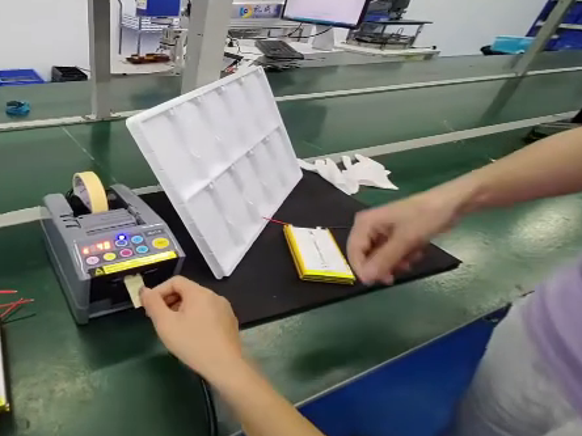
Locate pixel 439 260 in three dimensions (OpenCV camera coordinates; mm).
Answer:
(191, 70, 721)

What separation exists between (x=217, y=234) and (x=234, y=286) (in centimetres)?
9.1

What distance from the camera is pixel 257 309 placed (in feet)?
1.81

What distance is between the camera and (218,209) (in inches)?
22.23

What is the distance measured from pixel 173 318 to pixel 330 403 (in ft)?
3.08

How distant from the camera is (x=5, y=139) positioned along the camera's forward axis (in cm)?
71.8

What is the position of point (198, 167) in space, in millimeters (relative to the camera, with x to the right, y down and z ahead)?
(-111, -81, 518)

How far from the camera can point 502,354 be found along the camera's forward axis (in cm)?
57.9

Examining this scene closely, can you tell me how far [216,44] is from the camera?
528 mm

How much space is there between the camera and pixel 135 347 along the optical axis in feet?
1.50

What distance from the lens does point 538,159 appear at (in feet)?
1.69

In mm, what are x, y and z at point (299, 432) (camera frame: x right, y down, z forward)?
(-2, 190, 342)

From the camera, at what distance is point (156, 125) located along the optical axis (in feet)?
1.46

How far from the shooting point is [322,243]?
0.66 m

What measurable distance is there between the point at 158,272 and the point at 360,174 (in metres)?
0.61
